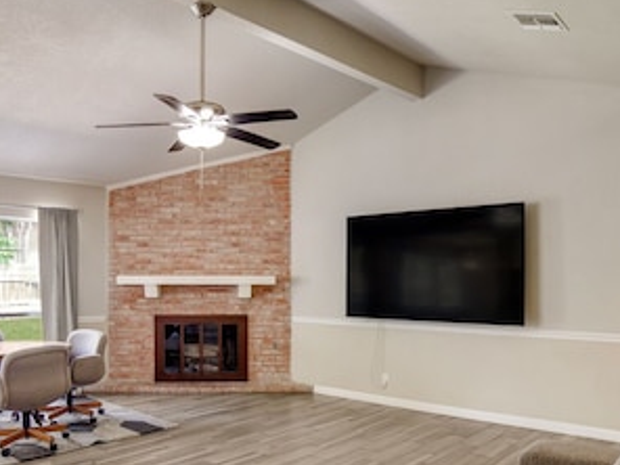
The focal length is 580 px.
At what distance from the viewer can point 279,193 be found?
22.5ft

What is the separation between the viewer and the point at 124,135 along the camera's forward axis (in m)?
5.70

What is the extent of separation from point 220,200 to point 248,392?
2322 millimetres

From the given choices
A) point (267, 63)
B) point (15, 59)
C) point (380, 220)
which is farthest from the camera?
point (380, 220)

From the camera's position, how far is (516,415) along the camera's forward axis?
5.06 metres

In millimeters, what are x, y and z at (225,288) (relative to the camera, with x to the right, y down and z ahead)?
(-1036, 691, 6871)

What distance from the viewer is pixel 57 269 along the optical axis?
665 centimetres

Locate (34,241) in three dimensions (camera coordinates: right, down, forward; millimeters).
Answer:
(-3354, 134, 6859)

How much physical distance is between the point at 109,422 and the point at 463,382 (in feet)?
10.9

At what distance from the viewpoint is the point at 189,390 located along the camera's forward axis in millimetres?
6574

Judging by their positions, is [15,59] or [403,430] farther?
[403,430]

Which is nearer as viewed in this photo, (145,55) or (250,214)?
(145,55)

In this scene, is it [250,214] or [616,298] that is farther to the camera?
[250,214]

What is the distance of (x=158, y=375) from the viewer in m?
6.77

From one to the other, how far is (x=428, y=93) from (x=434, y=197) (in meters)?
1.02

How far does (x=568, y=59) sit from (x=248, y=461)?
3.67 meters

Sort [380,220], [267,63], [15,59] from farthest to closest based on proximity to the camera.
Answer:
[380,220] → [267,63] → [15,59]

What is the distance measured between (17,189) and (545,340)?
572 centimetres

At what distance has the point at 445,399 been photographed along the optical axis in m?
5.48

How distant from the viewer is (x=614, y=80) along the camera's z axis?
4625 mm

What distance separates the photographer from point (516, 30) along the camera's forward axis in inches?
154

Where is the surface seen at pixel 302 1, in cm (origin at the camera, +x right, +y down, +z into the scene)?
(-6, -155, 407)

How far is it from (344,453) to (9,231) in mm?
4917
